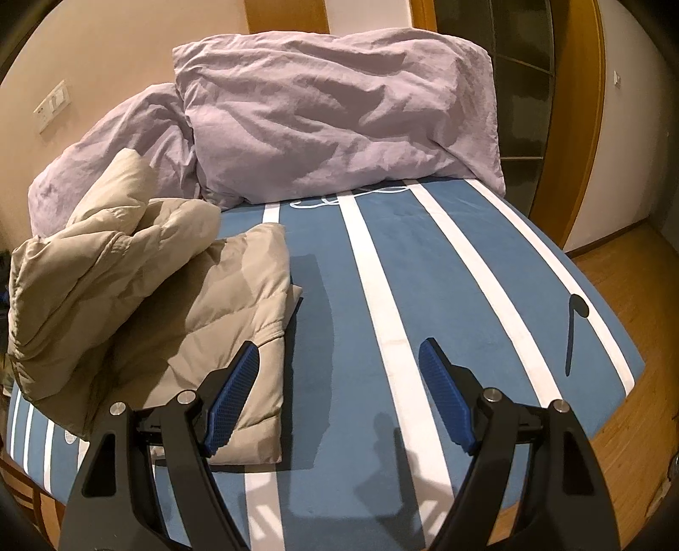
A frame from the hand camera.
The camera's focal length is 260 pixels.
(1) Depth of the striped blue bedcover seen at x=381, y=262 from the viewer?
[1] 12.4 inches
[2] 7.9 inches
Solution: 1
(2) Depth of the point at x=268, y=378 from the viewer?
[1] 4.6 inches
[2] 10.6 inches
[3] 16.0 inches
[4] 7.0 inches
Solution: 4
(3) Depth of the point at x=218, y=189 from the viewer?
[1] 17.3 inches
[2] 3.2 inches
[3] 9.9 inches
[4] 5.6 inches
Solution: 1
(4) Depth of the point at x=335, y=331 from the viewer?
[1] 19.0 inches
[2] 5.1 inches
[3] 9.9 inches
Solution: 3
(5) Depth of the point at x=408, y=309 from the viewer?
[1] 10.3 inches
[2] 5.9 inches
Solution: 1
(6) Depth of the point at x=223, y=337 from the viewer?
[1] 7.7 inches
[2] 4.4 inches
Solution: 1
